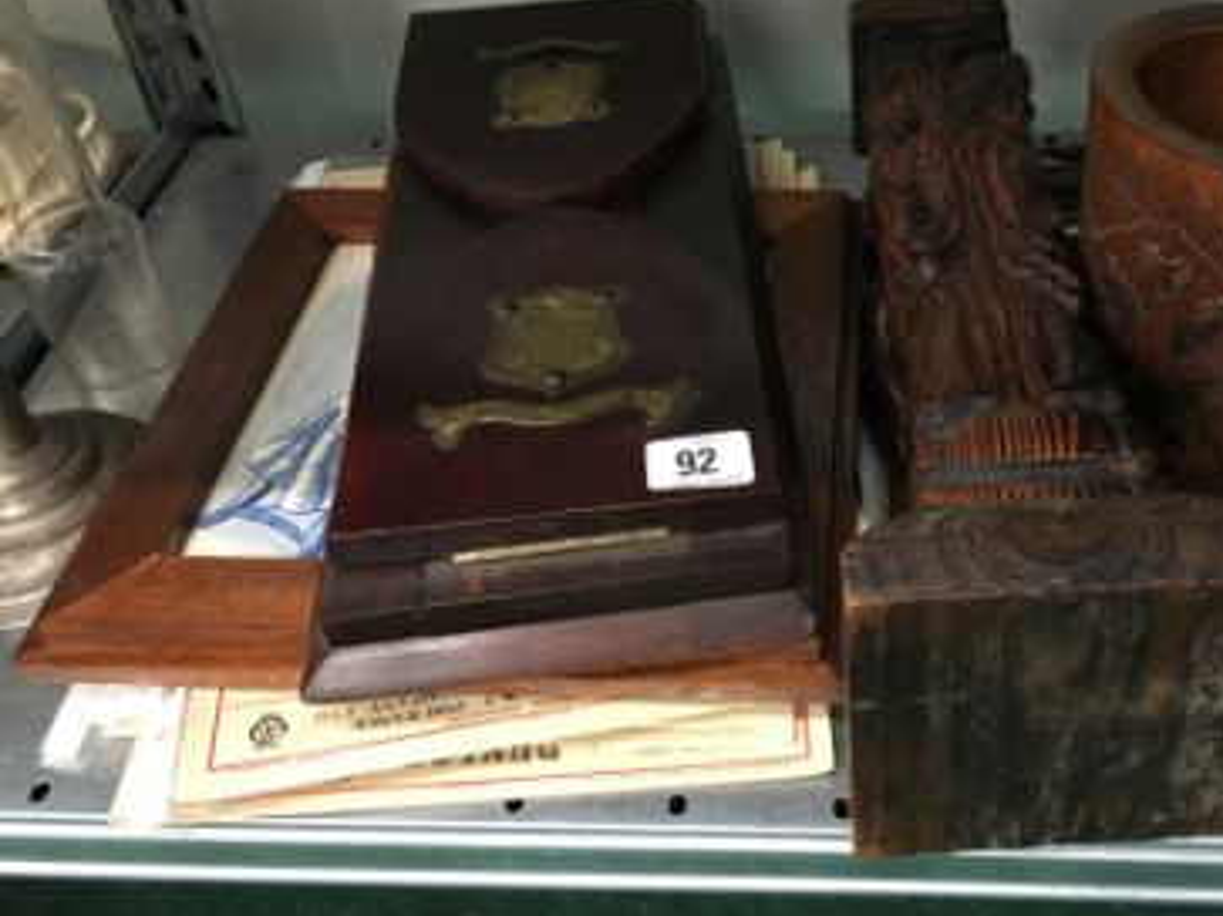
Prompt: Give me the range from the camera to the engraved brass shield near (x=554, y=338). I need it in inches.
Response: 25.8 in

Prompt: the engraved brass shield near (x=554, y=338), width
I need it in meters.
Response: 0.046 m

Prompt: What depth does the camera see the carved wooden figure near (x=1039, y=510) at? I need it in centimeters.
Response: 55.7 cm

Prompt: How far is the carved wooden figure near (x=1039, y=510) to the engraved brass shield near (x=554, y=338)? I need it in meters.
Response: 0.187 m

